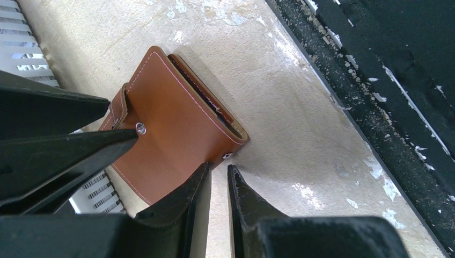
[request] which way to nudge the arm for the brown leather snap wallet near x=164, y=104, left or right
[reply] Left
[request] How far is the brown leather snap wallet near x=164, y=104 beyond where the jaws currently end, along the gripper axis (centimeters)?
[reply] 2.7 cm
